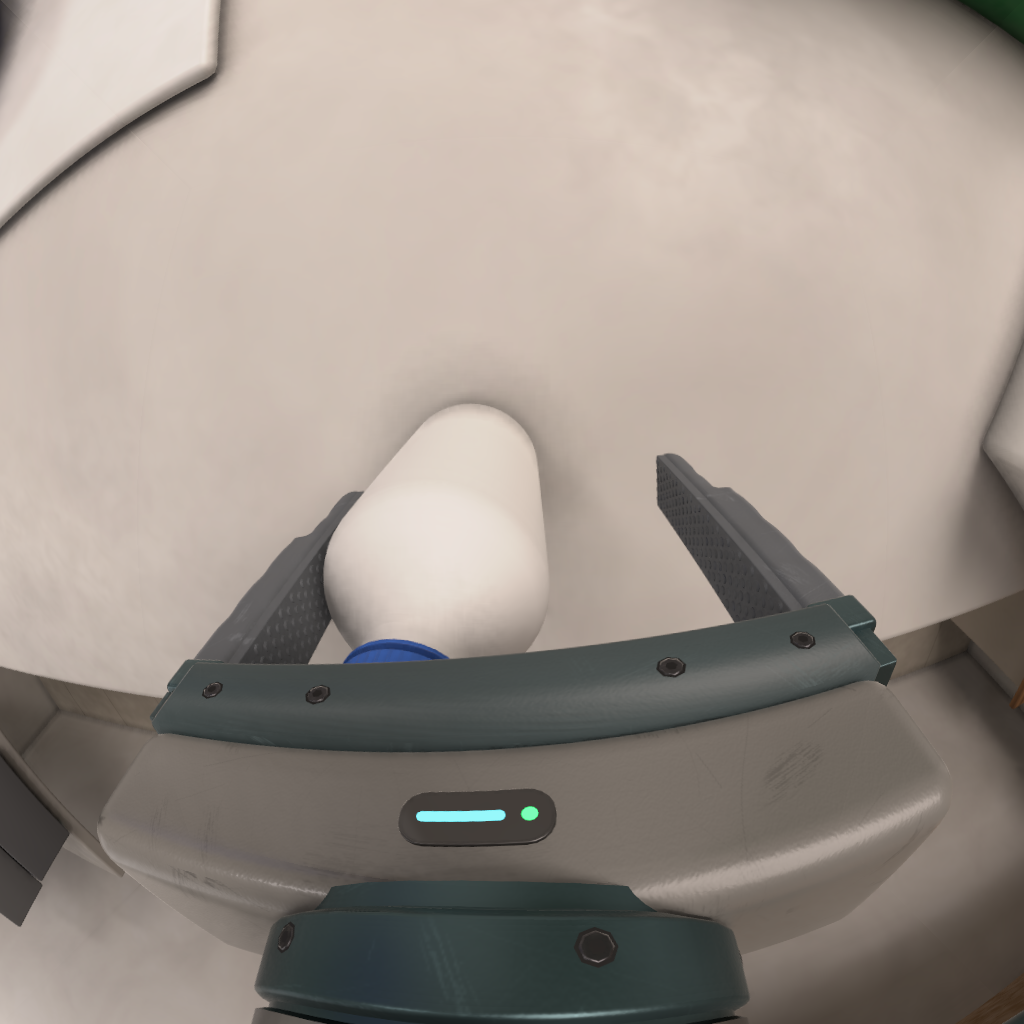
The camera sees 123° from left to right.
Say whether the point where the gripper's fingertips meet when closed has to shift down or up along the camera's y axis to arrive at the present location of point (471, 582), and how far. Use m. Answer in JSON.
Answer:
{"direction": "down", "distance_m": 0.025}

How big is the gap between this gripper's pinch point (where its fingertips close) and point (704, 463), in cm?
13.7

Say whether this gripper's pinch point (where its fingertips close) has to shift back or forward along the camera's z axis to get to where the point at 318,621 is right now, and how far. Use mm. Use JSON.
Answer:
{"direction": "back", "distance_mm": 62}

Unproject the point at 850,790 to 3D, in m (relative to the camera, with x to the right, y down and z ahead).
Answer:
(0.041, 0.034, 0.041)

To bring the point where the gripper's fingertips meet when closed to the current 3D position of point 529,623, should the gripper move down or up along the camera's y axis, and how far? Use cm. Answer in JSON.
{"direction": "down", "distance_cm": 4.0}

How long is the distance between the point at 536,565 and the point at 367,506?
0.174 feet

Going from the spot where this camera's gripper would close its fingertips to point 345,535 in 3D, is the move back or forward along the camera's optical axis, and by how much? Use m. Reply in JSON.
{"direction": "back", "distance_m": 0.073}

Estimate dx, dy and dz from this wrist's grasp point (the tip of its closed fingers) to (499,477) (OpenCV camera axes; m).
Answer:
(-0.004, -0.005, -0.047)

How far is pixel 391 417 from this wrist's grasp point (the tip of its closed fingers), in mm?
103

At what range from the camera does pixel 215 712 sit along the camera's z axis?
6.8 centimetres

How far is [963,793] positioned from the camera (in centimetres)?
84.2

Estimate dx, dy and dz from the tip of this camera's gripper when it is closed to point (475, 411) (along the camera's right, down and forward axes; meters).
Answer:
(-0.018, -0.045, 0.030)

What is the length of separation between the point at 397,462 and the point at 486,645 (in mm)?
78

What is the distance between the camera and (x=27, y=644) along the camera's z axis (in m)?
0.375

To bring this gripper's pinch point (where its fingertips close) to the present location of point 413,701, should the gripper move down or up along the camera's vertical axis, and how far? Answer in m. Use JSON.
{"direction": "down", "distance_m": 0.036}

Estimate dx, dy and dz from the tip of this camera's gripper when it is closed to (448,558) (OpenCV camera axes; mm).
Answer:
(-17, 19, -83)

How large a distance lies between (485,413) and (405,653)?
0.161 meters

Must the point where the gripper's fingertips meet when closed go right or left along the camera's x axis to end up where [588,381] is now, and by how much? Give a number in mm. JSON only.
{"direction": "right", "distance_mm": 43}

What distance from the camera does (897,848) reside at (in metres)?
0.035

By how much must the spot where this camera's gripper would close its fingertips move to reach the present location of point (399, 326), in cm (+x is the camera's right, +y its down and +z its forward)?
(-6.2, -9.6, 3.8)
